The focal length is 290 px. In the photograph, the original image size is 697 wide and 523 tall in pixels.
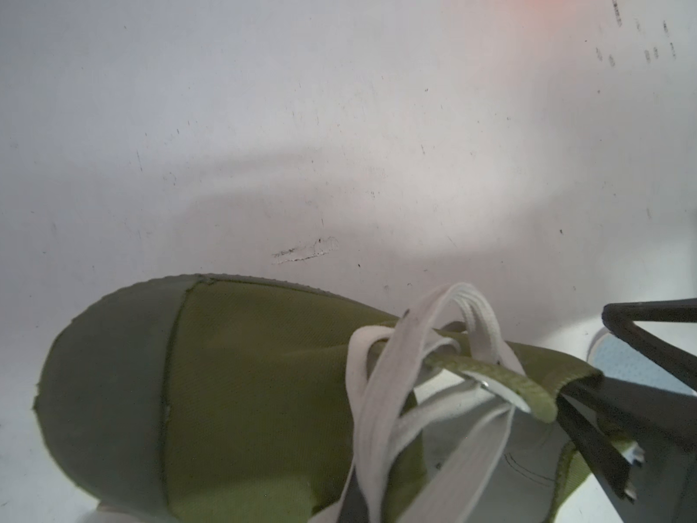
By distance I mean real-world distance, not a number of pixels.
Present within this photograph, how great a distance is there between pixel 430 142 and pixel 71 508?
28.4 cm

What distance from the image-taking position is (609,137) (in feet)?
0.781

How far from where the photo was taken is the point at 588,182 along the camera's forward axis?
0.230 m

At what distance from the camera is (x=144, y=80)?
172mm

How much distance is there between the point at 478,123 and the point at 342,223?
0.125 meters

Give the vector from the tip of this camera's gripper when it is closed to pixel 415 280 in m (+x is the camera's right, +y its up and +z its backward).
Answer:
(0.043, 0.041, -0.101)

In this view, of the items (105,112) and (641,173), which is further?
(641,173)

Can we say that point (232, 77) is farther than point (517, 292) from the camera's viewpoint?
No

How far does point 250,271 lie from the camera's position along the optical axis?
0.174 m

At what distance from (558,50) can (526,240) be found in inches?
5.86

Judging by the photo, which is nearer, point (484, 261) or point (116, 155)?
point (116, 155)

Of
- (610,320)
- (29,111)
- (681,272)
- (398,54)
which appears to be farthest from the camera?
(681,272)

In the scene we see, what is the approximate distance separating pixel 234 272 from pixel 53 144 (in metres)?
0.112

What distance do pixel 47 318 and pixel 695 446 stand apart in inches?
10.67

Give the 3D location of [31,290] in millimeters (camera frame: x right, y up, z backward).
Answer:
(-163, -14, -152)

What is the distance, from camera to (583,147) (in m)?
0.232

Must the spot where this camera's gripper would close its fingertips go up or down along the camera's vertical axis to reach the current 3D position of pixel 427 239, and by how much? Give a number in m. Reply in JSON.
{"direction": "up", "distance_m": 0.067}

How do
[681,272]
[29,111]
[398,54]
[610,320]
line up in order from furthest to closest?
[681,272] > [398,54] > [610,320] > [29,111]

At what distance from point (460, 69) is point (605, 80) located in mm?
134

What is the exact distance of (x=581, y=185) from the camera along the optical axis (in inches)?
8.99

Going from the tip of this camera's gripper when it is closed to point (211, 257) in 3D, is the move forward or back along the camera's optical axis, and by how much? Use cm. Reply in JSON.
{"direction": "forward", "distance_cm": 7.7}

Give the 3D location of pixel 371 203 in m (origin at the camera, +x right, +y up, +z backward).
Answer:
(0.016, 0.035, -0.194)

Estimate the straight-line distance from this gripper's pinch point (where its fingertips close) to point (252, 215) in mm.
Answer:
129

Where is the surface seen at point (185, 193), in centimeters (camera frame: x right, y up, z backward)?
(-9.4, 3.6, -17.1)

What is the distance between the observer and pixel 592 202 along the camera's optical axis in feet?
0.751

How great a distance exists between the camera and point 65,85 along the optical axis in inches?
6.47

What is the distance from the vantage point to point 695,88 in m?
0.261
